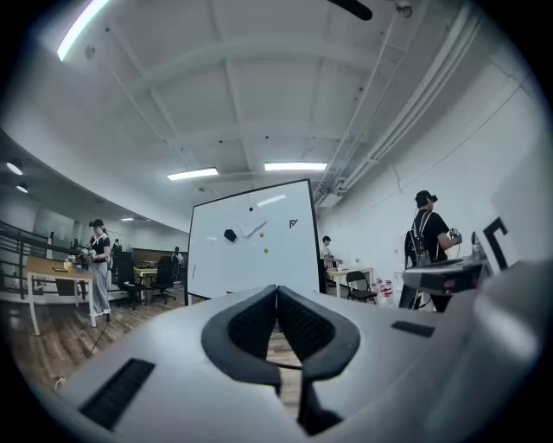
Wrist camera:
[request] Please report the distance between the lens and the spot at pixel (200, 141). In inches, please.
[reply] 104.2 inches
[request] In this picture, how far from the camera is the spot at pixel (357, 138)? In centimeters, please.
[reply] 239.2 centimeters
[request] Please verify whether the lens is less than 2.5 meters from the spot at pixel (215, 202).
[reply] yes
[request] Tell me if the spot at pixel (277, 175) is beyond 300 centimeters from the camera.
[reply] yes
